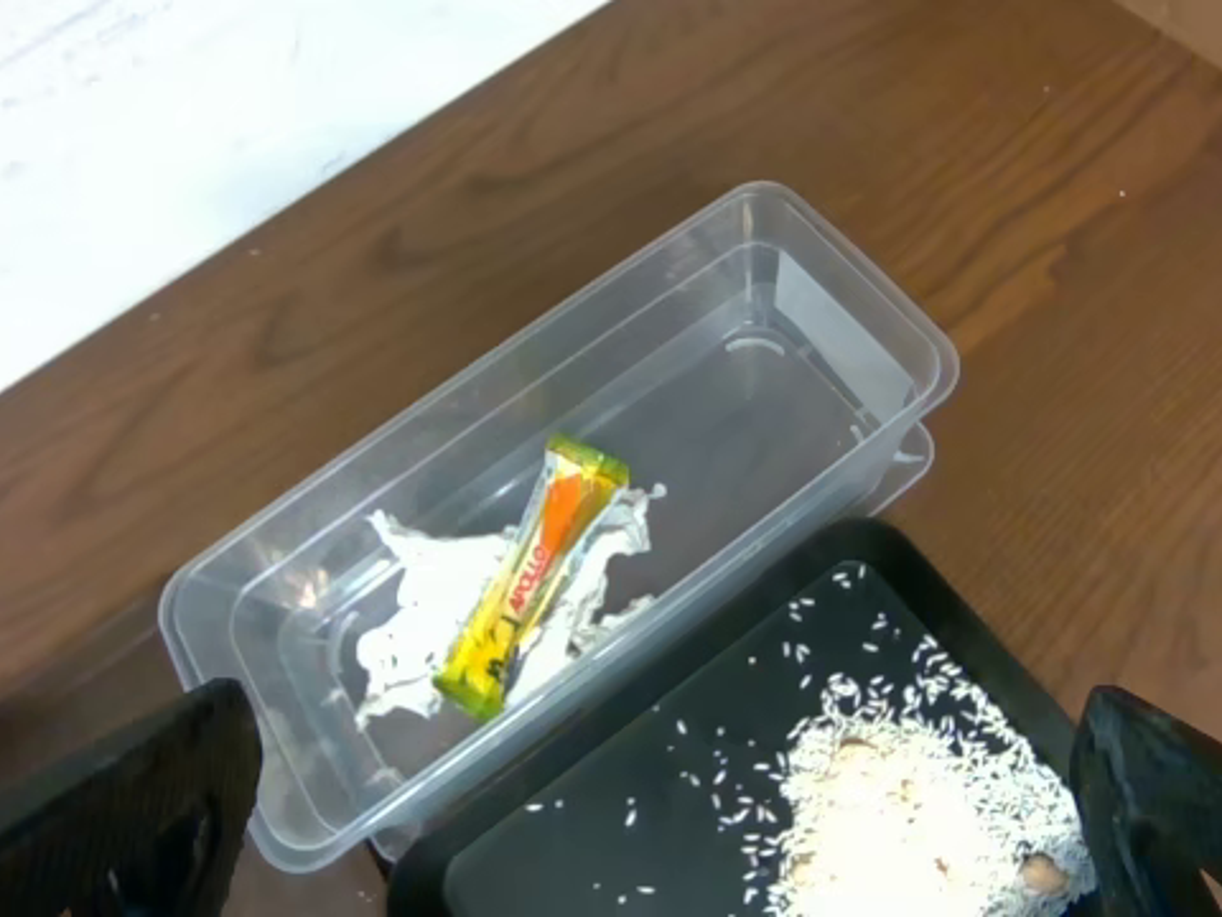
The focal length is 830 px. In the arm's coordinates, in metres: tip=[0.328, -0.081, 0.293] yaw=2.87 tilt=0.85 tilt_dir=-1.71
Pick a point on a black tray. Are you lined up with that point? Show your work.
Black tray: at (518, 862)
Where the gripper would land if lowered straight down: (758, 804)
Error right in the image ≈ -0.108 m
Error up in the image ≈ -0.025 m
Image right, in the arm's axes = (cos(yaw), sin(yaw)) = (cos(2.87), sin(2.87)) = (-0.963, 0.268)
Image up, in the arm's axes = (-sin(yaw), cos(yaw)) = (-0.268, -0.963)
Move = error right × image right + error up × image up = -0.108 × (-0.963, 0.268) + (-0.025) × (-0.268, -0.963) = (0.111, -0.005) m
New position = tip + move = (0.328, -0.081) + (0.111, -0.005) = (0.439, -0.086) m
Length of the move = √(0.111² + (-0.005)²) = 0.111 m
Lined up (within 0.02 m)? 0.111 ≥ 0.02, so no
